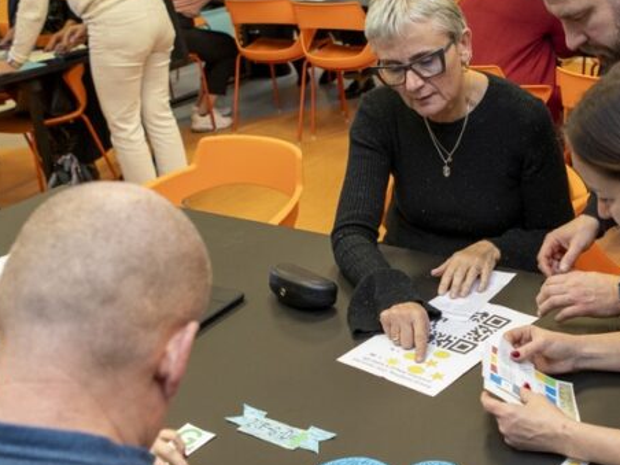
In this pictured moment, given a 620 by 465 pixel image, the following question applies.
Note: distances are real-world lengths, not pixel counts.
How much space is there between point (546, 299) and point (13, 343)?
41.3 inches

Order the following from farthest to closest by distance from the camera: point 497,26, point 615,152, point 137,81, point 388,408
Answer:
point 137,81 > point 497,26 > point 388,408 > point 615,152

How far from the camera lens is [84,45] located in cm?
485

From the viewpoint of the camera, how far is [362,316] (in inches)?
69.2

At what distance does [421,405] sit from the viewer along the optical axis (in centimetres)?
148

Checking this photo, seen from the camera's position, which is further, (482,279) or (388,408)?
(482,279)

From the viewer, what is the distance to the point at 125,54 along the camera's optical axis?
4625mm

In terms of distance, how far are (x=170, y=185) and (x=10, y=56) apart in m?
2.23

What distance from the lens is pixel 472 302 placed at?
1823 millimetres

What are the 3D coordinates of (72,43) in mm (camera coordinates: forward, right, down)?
(4840, -1134, -914)

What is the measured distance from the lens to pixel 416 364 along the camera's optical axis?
161 cm

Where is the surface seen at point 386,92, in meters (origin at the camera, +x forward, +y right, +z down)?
(2.24, 0.18, -0.33)

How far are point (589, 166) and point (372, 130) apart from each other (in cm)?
102

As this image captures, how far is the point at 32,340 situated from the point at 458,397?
2.64ft

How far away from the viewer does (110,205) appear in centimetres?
92

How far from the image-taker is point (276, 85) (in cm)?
709

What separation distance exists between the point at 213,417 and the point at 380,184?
83cm

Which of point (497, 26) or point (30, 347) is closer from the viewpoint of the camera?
point (30, 347)

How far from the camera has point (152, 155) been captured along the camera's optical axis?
17.0 ft

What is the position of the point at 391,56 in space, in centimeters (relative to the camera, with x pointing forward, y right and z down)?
(202, 18, -38)

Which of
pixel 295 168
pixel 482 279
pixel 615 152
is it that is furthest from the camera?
pixel 295 168

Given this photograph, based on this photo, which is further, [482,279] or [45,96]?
[45,96]

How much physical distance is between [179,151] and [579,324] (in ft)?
12.0
